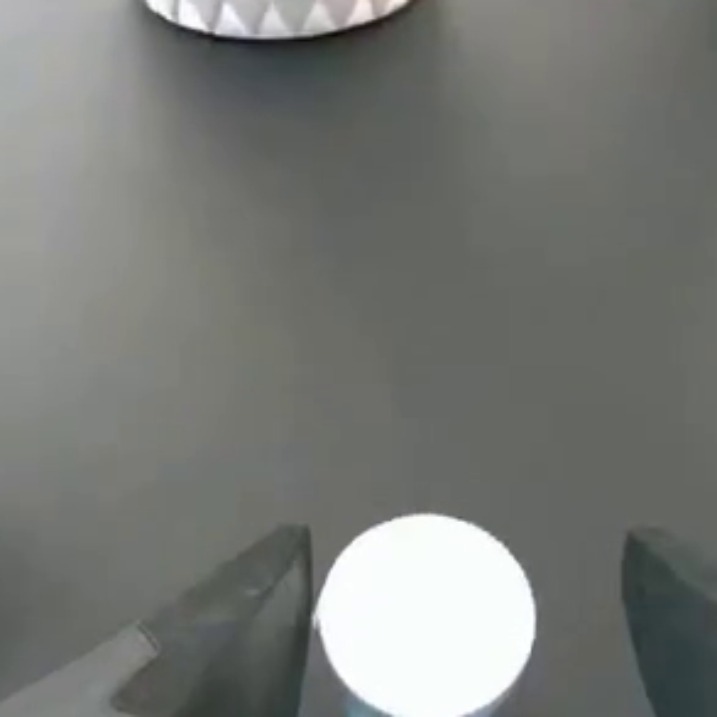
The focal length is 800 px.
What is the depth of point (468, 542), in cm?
10.8
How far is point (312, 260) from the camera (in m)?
0.220
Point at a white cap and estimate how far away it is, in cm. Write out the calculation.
Pixel: (427, 620)
Endpoints: (316, 617), (534, 617)
Size in the image = 534 − 316 = 218 px
Real size ≈ 2.8 cm
Depth = focal length × real size ÷ size in the image = 800 × 2.8 ÷ 218 = 10.3 cm
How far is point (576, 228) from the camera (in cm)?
22.8
